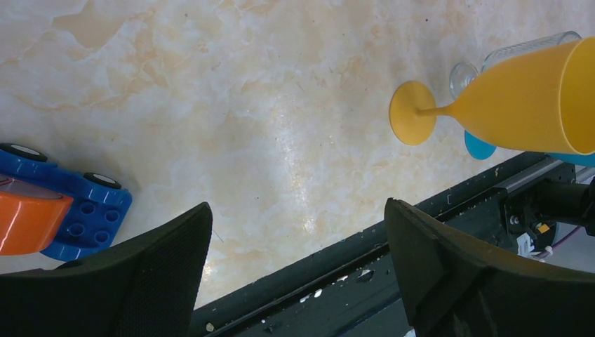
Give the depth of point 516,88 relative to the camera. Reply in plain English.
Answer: Measured from the camera, point 516,88 is 22.0 centimeters away.
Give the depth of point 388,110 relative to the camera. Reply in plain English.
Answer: Measured from the camera, point 388,110 is 34.4 centimeters away.
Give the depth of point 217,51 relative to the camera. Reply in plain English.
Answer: Measured from the camera, point 217,51 is 25.8 centimeters away.
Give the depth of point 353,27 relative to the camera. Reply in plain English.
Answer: Measured from the camera, point 353,27 is 31.5 centimeters away.
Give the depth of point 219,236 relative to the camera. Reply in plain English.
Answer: Measured from the camera, point 219,236 is 27.4 centimeters away.
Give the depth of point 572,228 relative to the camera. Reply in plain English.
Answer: Measured from the camera, point 572,228 is 53.5 centimeters away.
